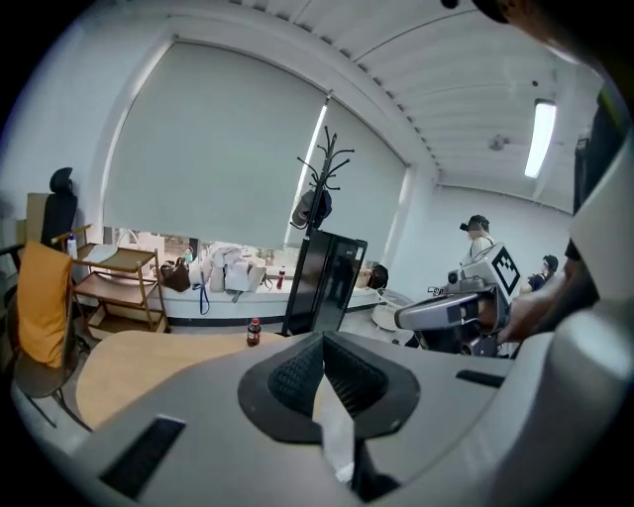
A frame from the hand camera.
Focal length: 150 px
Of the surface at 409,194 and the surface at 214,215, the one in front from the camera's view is the surface at 214,215.
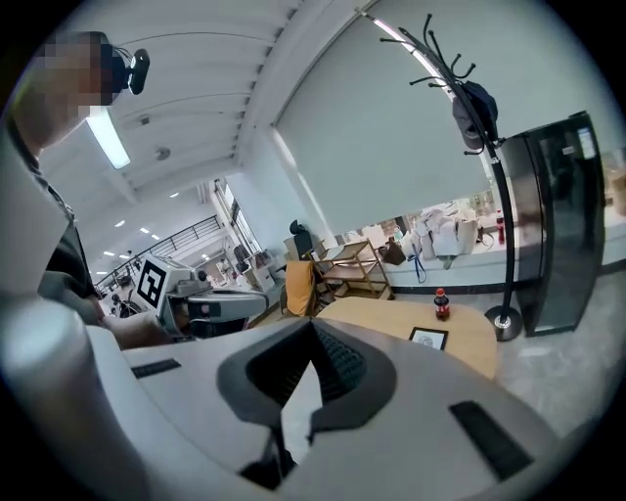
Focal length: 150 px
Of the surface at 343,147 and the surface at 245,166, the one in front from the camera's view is the surface at 343,147.
